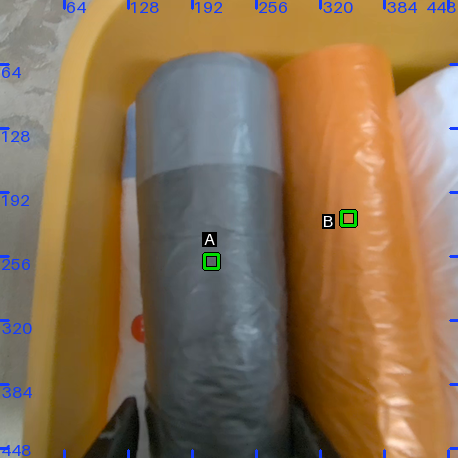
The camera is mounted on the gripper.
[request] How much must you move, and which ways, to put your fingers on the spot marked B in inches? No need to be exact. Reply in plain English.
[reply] Approximately 2 inches right, 2 inches up and 1 inch forward.
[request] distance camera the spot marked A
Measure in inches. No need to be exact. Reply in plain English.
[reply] It's 3 inches away.
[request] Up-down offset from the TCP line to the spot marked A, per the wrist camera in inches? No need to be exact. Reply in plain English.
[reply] Should be 2 inches up.
